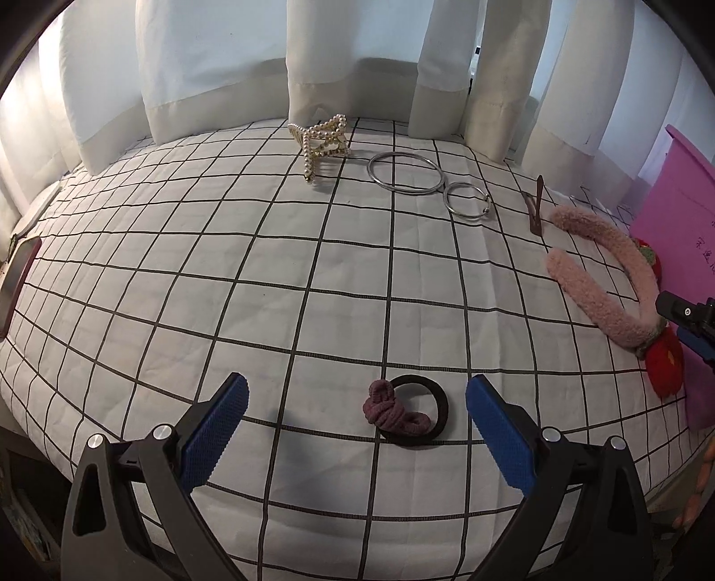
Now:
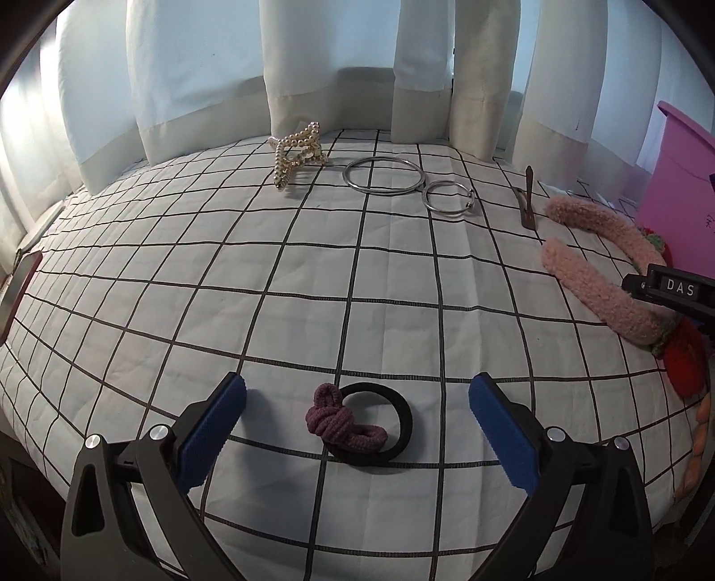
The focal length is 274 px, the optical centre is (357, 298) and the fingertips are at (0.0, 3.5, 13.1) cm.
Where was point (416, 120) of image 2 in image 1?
[435, 118]
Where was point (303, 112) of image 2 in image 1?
[325, 101]
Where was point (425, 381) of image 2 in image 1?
[456, 372]
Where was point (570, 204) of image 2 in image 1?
[574, 214]
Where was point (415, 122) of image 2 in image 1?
[433, 120]
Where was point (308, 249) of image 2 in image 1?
[345, 247]
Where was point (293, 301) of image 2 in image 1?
[337, 299]
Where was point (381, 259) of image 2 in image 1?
[413, 261]
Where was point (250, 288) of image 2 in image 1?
[292, 284]
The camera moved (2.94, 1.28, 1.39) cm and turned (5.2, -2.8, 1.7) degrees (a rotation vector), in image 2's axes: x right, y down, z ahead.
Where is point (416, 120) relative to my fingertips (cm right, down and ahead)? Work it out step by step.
Match in image 1: (435, 118)
Lens distortion: too large to triangulate
Depth ≈ 25.0 cm
Right of the camera ≈ 6.5 cm
Down from the camera ≈ -19.5 cm
Offset = (right, down, depth) - fingertips = (6.5, -19.5, 25.0) - (0.0, 3.5, 13.1) = (6.5, -23.0, 11.9) cm
Is that point where the fingertips would close? no
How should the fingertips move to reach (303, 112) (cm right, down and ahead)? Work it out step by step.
Match in image 1: (325, 101)
Lens distortion: too large to triangulate
Depth ≈ 24.2 cm
Right of the camera ≈ -5.9 cm
Down from the camera ≈ -20.1 cm
Offset = (right, down, depth) - fingertips = (-5.9, -20.1, 24.2) - (0.0, 3.5, 13.1) = (-5.9, -23.6, 11.1) cm
Is that point where the fingertips would close? no
